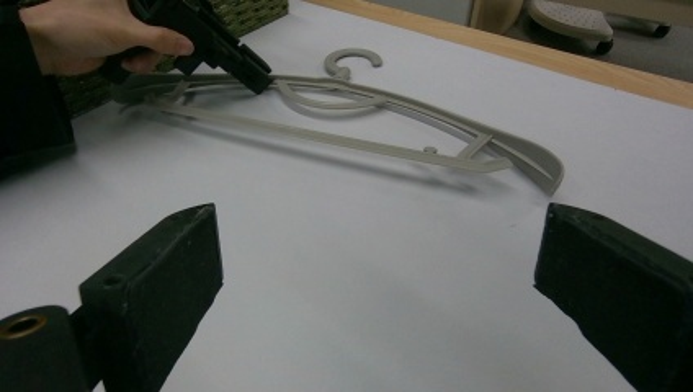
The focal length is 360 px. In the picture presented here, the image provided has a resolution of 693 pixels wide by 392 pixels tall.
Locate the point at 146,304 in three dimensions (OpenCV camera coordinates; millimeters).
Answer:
(-35, 19, 63)

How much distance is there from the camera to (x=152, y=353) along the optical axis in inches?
2.53

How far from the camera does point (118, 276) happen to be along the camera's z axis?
6.1cm

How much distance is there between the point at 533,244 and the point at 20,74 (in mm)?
393

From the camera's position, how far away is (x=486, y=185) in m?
0.27

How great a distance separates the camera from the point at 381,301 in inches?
8.35

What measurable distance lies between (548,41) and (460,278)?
1792mm

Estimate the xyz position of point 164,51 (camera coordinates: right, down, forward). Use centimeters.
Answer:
(-15.3, -12.1, 29.7)

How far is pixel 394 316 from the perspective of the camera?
8.10 inches

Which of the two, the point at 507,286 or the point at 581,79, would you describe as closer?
the point at 507,286

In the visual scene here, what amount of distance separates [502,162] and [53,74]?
38.1 cm

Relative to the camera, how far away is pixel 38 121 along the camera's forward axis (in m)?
0.29

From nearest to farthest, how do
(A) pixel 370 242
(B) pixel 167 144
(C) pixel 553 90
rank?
(A) pixel 370 242, (B) pixel 167 144, (C) pixel 553 90

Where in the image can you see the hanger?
(393, 102)

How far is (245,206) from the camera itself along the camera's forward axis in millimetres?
268

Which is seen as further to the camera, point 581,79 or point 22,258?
point 581,79

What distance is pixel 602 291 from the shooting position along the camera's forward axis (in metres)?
0.08

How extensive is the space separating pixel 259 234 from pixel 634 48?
194.7 cm
